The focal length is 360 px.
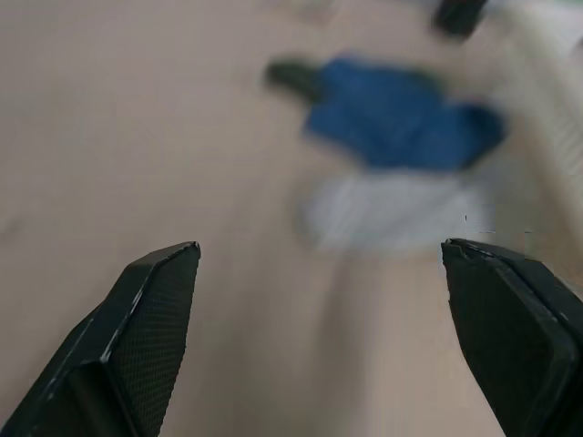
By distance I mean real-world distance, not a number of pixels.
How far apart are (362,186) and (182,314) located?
0.17m

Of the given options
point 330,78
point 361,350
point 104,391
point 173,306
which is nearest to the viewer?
point 104,391

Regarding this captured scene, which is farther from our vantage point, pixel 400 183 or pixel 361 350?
pixel 400 183

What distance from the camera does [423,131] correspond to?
283mm

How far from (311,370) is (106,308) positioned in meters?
0.11

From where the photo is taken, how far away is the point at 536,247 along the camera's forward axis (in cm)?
22.5

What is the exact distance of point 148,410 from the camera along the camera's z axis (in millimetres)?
66

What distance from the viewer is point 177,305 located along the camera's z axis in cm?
8.2

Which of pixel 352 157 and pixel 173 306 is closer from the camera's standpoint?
pixel 173 306

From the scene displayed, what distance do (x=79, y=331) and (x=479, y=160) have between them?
28.3 cm

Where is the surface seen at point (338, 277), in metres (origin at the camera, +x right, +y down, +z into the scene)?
(0.028, 0.032, 0.194)

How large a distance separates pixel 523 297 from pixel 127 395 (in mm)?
71

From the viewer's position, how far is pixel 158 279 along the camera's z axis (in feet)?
0.24

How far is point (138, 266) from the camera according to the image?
7.5cm

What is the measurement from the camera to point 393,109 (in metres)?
0.30

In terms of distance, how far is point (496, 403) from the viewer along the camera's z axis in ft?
0.23

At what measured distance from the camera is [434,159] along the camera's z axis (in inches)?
10.45

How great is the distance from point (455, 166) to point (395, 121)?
6.2 cm

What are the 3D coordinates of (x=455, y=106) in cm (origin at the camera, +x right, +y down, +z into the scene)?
(14.4, -9.5, 30.6)

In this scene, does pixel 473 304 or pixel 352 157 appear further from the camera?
pixel 352 157

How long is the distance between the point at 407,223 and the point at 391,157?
7.6cm

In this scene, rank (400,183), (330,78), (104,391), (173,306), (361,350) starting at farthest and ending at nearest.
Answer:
1. (330,78)
2. (400,183)
3. (361,350)
4. (173,306)
5. (104,391)

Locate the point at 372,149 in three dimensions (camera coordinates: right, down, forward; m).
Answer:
(0.065, -0.052, 0.276)
